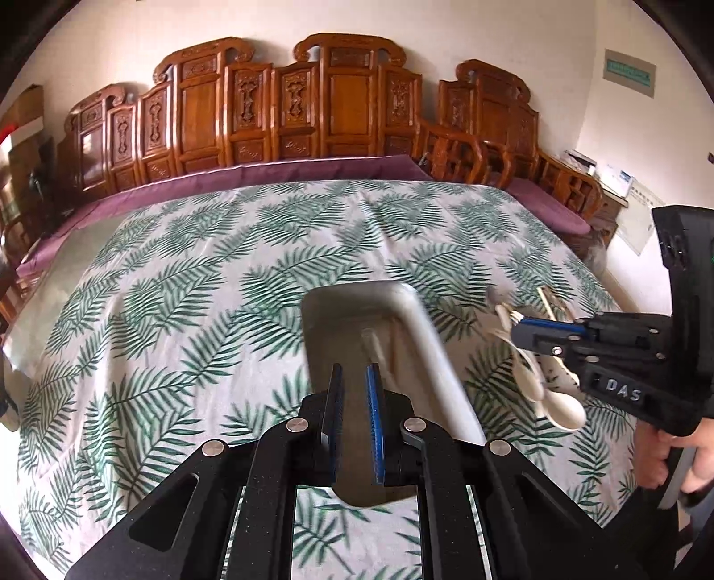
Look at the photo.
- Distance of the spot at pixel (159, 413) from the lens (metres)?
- 0.214 metres
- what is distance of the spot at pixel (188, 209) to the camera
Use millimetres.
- 509 millimetres
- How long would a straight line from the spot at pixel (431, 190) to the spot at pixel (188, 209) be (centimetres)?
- 59.0 centimetres
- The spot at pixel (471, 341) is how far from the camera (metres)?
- 0.314 metres
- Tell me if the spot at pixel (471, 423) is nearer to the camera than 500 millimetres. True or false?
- True
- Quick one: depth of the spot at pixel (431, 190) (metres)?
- 0.641 metres
